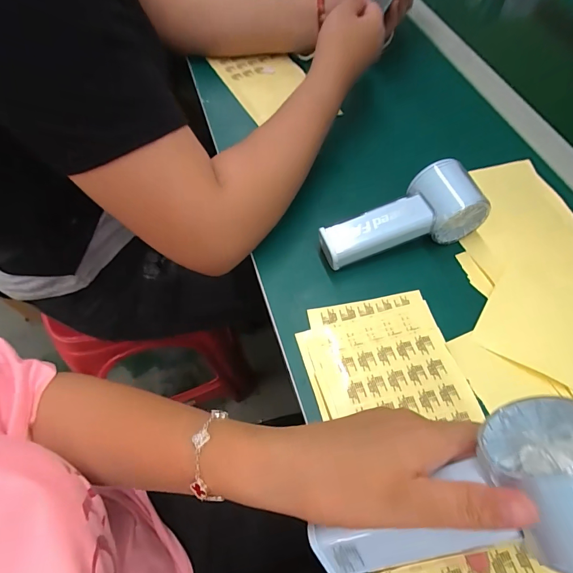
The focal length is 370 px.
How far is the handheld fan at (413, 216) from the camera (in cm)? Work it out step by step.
Edges: (331, 268), (476, 184)
Actual size: about 15.6 cm
Apparent size = sqrt((476 - 331)^2 + (268 - 184)^2) = 168 px
Depth = focal length * actual size / apparent size = 370 * 15.6 / 168 = 34.4 cm
